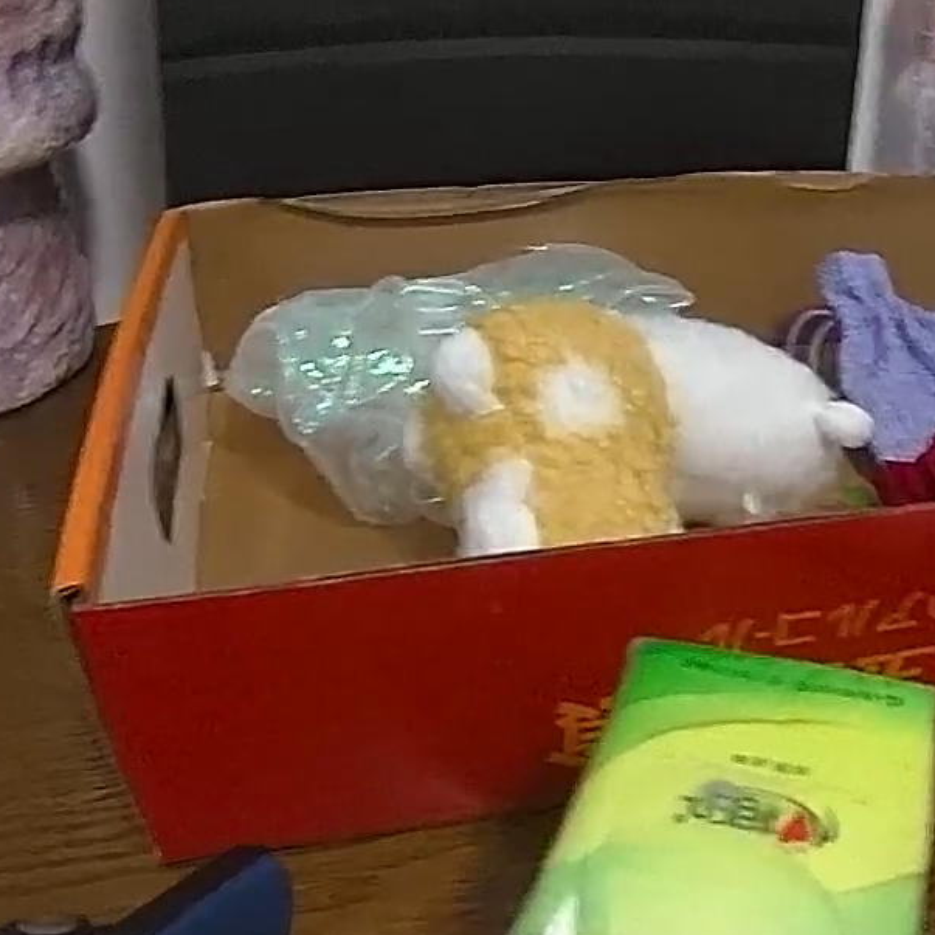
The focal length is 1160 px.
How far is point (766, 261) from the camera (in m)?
0.432
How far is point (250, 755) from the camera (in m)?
0.213
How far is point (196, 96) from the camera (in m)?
0.346
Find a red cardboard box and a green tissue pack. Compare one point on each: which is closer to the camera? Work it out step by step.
Red cardboard box: pixel (303, 673), depth ≈ 20.4 cm
Green tissue pack: pixel (724, 903), depth ≈ 14.1 cm
Compare the depths: 14.1 < 20.4
Closer: green tissue pack
